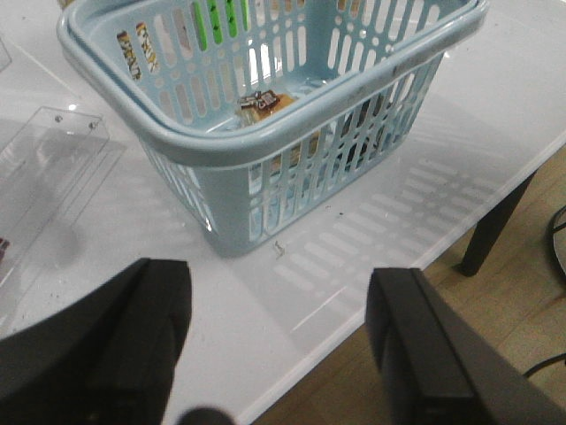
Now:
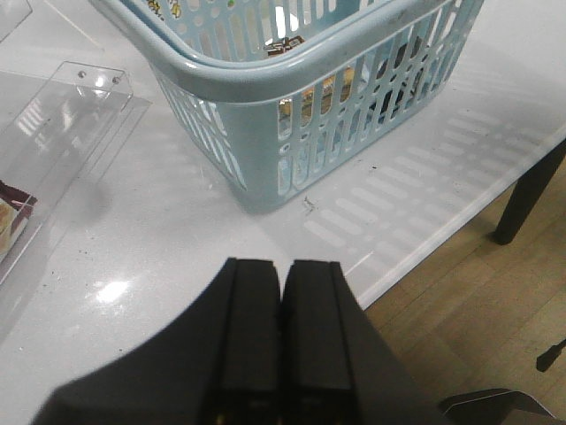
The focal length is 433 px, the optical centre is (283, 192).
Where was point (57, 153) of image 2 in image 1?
[31, 195]
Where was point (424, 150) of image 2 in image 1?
[386, 198]
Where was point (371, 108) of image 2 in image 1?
[338, 158]
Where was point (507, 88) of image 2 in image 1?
[462, 140]
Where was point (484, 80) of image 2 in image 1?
[442, 131]
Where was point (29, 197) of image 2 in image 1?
[3, 240]
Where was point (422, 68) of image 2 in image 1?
[383, 125]
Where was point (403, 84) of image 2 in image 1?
[367, 139]
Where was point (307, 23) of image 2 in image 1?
[279, 73]
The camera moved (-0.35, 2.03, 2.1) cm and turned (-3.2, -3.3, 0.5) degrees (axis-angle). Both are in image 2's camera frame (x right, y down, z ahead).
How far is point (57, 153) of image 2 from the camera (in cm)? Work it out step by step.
In image 1: (31, 195)
Lens distortion: small
With the camera's turn undone = (31, 195) rotated by (3.2, 3.3, -0.5) degrees = (63, 173)
Shift in y = 173 - 153 = 20 px
Pixels from centre = 173 - 192 = -19 px
Depth = (focal length · move down - pixels from centre · move ahead) / shift = (433 · 2.03 - (-19) · 2.1) / 20 = (878.99 - (-39.9)) / 20 = 918.89 / 20 = 45.9 cm
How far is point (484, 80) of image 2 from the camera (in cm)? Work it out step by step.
In image 1: (442, 131)
Lens distortion: small
With the camera's turn undone = (442, 131) rotated by (3.2, 3.3, -0.5) degrees = (472, 103)
Shift in y = 103 - 80 = 23 px
Pixels from centre = 103 - 192 = -89 px
Depth = (focal length · move down - pixels from centre · move ahead) / shift = (433 · 2.03 - (-89) · 2.1) / 23 = (878.99 - (-186.9)) / 23 = 1065.89 / 23 = 46.3 cm
